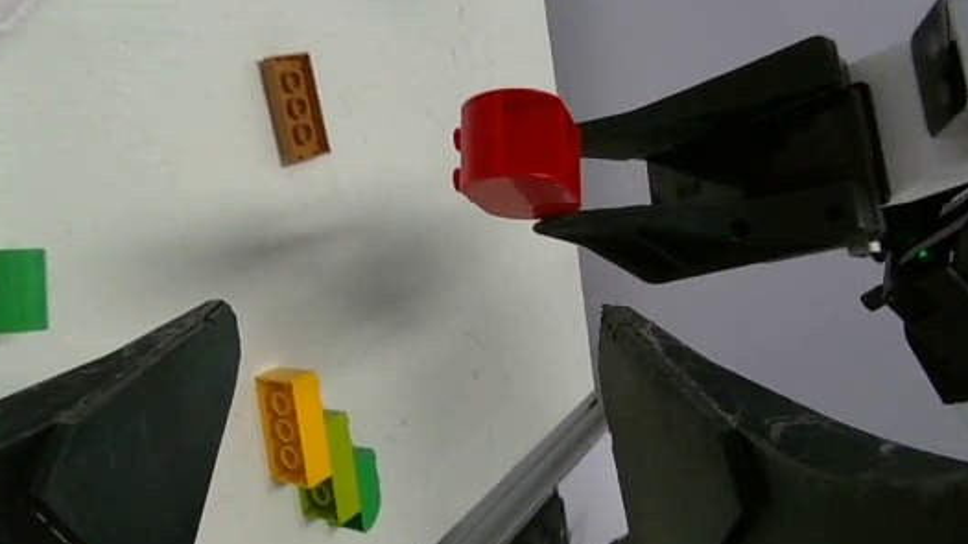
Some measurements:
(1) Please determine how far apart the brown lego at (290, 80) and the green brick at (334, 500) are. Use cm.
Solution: They're about 25.4 cm apart.
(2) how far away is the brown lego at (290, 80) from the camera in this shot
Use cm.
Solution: 44.0 cm from the camera.
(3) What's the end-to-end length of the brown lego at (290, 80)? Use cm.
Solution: My estimate is 6.3 cm.
